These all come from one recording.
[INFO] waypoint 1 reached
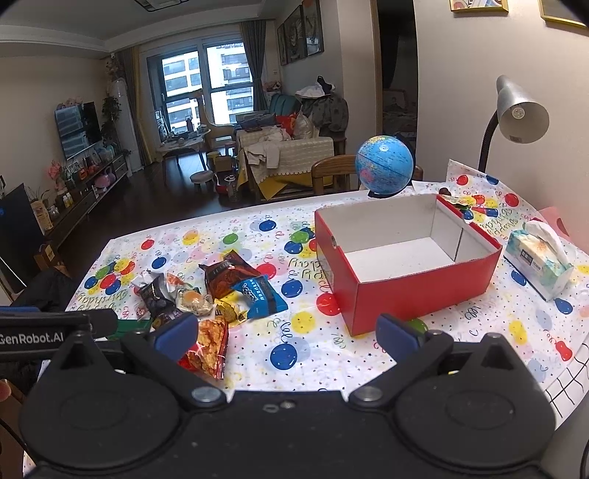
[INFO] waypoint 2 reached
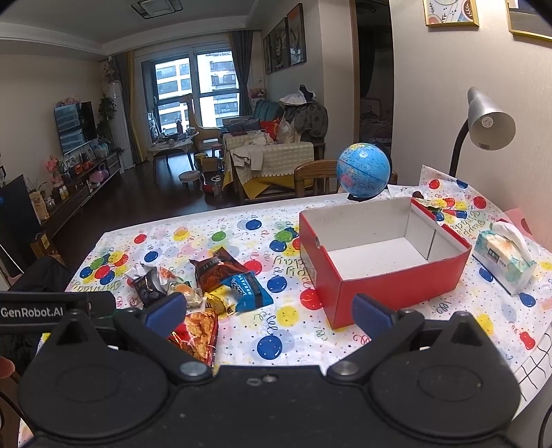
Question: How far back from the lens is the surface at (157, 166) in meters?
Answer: Measured from the camera, the surface at (157, 166) is 3.96m away.

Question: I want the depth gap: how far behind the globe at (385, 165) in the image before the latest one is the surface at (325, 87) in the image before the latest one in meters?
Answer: The distance from the camera to the surface at (325, 87) in the image before the latest one exceeds that to the globe at (385, 165) in the image before the latest one by 1.52m.

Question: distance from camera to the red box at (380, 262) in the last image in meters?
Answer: The distance between the lens and the red box at (380, 262) in the last image is 0.52m.

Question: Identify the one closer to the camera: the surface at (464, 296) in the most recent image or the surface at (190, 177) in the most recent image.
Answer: Of the surface at (464, 296) in the most recent image and the surface at (190, 177) in the most recent image, the one in front from the camera's view is the surface at (464, 296) in the most recent image.

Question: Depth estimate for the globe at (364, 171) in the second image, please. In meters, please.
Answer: Relative to the camera, the globe at (364, 171) in the second image sits at a depth of 0.55m.

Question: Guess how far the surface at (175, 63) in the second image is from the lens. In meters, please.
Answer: The distance from the camera to the surface at (175, 63) in the second image is 3.87m.

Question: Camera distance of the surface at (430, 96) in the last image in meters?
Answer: The scene depth at the surface at (430, 96) in the last image is 0.87m.

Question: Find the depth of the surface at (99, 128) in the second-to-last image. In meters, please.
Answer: The z-distance from the camera to the surface at (99, 128) in the second-to-last image is 3.26m.

